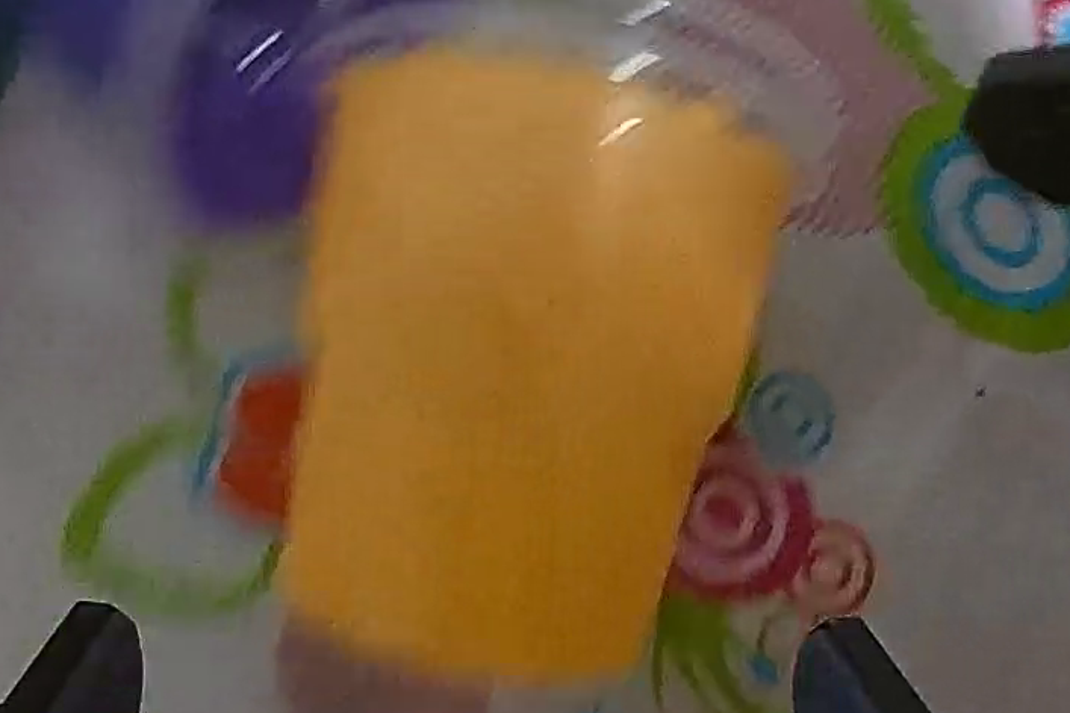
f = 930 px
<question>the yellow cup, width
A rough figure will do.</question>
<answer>Around 0.06 metres across.</answer>
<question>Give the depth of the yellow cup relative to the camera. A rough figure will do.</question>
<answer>0.10 metres or so.</answer>
